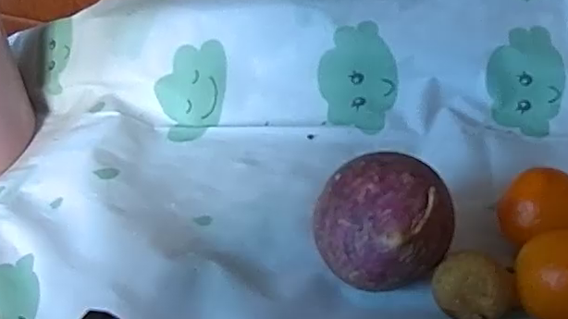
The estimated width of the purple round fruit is 4.9 cm.
